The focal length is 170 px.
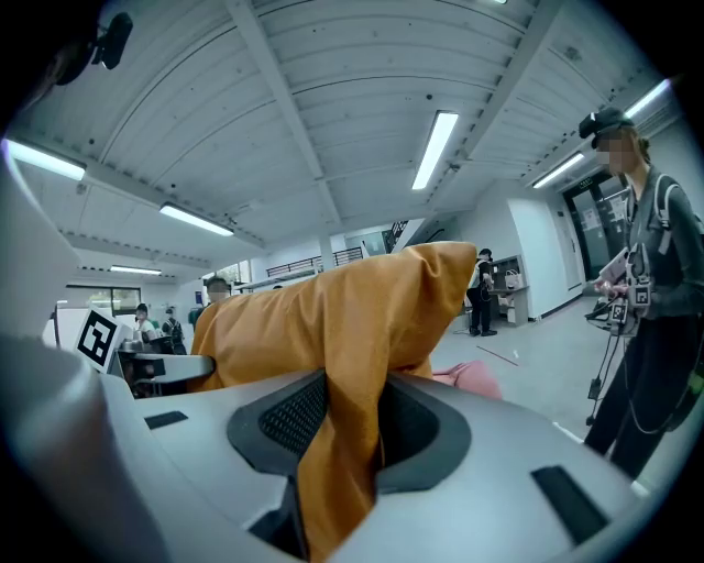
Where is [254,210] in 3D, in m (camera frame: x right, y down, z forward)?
(-1.622, -1.222, 2.342)

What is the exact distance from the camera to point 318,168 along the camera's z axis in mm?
1629

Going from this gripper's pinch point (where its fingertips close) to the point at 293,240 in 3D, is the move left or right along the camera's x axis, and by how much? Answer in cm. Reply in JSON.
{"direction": "left", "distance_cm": 133.1}

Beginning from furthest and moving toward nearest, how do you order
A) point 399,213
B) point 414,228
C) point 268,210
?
point 414,228 > point 399,213 > point 268,210

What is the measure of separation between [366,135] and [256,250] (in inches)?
130.57

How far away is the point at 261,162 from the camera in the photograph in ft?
4.860

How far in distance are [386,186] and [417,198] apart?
88.6 centimetres

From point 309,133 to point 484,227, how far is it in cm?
379.6

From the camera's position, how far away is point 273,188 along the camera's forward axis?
198.0cm

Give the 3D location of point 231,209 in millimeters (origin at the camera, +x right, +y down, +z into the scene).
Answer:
(-1904, -1181, 2107)

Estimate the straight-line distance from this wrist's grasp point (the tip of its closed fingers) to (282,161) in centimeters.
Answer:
223.6

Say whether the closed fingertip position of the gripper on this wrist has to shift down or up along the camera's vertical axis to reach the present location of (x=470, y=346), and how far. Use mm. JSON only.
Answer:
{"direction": "down", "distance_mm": 945}

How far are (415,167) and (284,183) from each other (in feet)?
6.091

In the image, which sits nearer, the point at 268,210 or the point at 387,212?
the point at 268,210

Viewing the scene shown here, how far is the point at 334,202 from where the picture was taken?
107.54 inches

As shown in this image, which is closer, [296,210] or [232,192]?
[232,192]

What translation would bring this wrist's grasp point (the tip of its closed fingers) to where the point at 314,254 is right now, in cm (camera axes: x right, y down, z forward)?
(-130.1, -105.9, 518.6)

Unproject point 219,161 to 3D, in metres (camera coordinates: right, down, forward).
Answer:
(-1.447, -1.338, 1.238)

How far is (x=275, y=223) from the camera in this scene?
2.946m

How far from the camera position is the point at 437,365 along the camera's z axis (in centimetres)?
206.6

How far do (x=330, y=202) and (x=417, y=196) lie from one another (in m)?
1.737

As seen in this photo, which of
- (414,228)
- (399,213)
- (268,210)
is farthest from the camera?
(414,228)

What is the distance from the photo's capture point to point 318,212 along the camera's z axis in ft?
9.564

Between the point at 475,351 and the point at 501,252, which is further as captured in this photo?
the point at 501,252

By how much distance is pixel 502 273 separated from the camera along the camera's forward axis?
2692 millimetres

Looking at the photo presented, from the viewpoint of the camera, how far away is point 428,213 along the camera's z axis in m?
3.261

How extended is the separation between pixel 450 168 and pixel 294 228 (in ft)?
9.772
